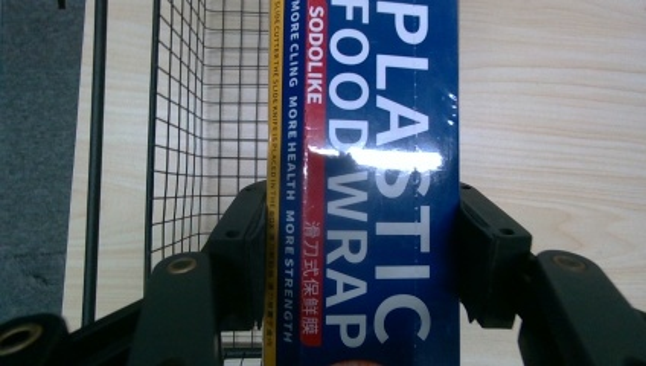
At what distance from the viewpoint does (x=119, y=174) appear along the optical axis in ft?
0.765

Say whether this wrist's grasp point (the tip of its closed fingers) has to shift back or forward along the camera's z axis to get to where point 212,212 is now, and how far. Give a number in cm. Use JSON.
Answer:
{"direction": "forward", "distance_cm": 12.1}

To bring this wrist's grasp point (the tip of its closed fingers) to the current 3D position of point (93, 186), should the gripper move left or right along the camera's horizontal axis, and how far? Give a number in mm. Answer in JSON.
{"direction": "left", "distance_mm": 88}

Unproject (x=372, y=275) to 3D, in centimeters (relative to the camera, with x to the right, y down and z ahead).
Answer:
(1.2, 2.2, 7.8)

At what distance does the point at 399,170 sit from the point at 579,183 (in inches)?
9.46

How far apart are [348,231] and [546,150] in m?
0.235

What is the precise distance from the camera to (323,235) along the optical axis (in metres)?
0.078

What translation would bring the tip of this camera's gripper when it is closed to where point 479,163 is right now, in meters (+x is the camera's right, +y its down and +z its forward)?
(0.105, -0.022, 0.130)

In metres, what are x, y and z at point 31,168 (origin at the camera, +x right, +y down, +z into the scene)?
(-0.793, -0.040, 0.890)

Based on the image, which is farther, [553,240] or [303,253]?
[553,240]

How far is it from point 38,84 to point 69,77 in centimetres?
8.3

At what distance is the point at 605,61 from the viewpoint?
0.249 meters

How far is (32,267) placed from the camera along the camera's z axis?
35.26 inches

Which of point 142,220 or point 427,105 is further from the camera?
point 142,220

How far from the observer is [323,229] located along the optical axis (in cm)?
7.8

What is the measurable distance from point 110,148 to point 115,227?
0.185 ft

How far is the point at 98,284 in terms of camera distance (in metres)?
0.232

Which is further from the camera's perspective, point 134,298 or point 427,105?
point 134,298

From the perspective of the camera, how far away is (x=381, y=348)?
0.076 metres

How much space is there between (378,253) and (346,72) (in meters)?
0.045

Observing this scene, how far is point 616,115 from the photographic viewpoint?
0.815 feet

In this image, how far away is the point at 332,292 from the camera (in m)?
0.076

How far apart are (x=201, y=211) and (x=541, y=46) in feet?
0.915

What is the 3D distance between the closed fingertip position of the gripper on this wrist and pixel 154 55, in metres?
0.125

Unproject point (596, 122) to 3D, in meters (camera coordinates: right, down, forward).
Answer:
(0.206, -0.046, 0.248)
